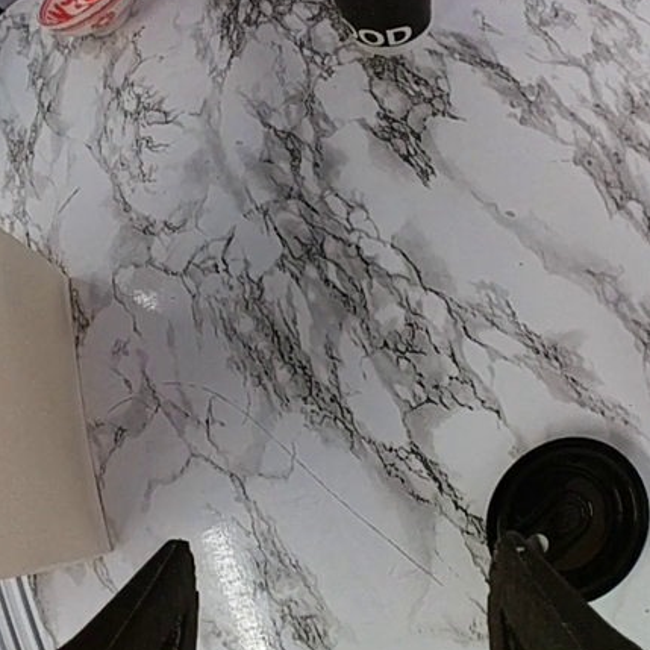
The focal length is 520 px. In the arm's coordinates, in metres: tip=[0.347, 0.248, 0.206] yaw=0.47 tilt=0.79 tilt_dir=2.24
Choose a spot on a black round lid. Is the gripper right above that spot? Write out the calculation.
Black round lid: at (573, 490)
Where the gripper would land: (409, 502)
Gap right in the picture ≈ 0.091 m
Gap up in the picture ≈ 0.001 m
Picture right, in the arm's axes = (cos(yaw), sin(yaw)) = (cos(0.47), sin(0.47)) = (0.892, 0.453)
Picture up, in the arm's axes = (-sin(yaw), cos(yaw)) = (-0.453, 0.892)
Move = gap right × picture right + gap up × picture up = 0.091 × (0.892, 0.453) + 0.001 × (-0.453, 0.892) = (0.081, 0.042) m
New position = tip + move = (0.347, 0.248) + (0.081, 0.042) = (0.428, 0.290) m
Distance to move = √(0.081² + 0.042²) = 0.091 m
Lined up (within 0.02 m)? 0.091 ≥ 0.02, so no
